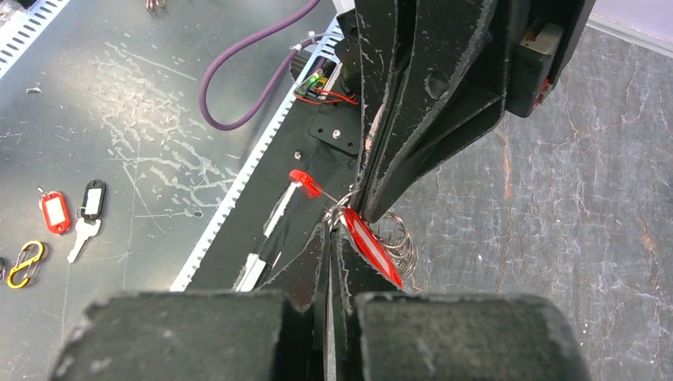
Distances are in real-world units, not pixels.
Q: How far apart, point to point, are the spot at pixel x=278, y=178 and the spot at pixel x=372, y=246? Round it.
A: Looks like 26 cm.
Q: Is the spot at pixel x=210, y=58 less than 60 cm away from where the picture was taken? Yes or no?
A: Yes.
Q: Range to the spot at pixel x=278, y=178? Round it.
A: It's roughly 40 cm from the lens.
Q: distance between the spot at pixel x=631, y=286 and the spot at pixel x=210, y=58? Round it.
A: About 57 cm apart.
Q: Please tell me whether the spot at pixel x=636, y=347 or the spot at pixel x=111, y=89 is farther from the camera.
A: The spot at pixel x=111, y=89, it's more distant.
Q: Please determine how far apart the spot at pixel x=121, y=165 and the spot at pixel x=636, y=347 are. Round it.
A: Estimated: 61 cm.
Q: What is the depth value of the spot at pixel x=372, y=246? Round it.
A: Around 16 cm.
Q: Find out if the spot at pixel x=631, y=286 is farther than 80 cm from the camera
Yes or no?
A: No.
